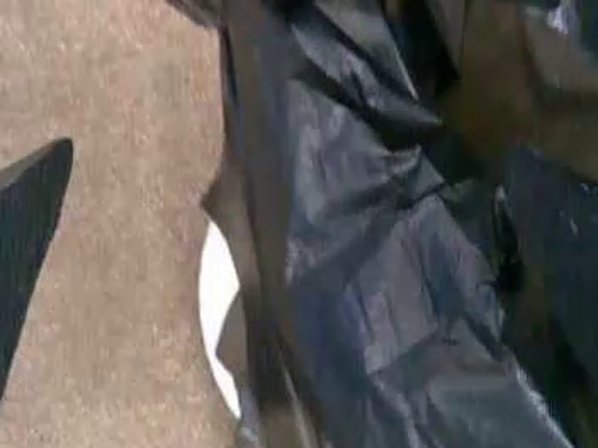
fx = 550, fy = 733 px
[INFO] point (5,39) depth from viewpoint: 0.434 metres
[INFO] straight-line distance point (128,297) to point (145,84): 0.143 metres
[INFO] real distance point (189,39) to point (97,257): 0.171 metres
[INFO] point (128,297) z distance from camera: 0.442 metres
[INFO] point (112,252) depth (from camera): 0.443 metres
